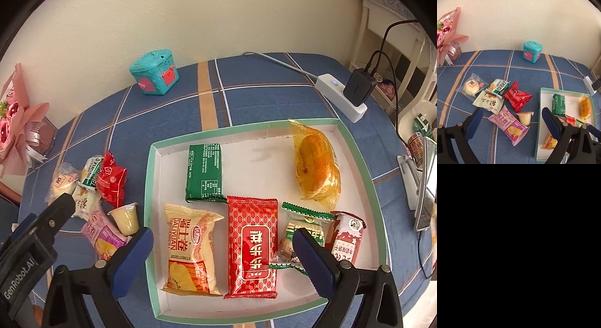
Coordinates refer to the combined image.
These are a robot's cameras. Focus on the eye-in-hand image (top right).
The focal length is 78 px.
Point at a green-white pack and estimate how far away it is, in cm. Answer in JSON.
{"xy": [499, 87], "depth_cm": 24.5}
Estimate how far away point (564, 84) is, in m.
0.28
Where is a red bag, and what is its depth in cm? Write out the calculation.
Position in the image: (517, 97)
Edges: (508, 89), (524, 105)
Size in the image = √((524 − 508)² + (105 − 89)²) = 23 px
Real size ≈ 6.6 cm
Depth = focal length × real size ÷ size in the image = 78 × 6.6 ÷ 23 = 22.4 cm
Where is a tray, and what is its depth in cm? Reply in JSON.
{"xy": [538, 113], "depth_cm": 21.5}
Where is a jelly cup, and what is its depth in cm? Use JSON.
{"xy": [525, 118], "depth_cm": 18.9}
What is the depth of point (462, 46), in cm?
40.1
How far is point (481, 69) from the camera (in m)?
0.33
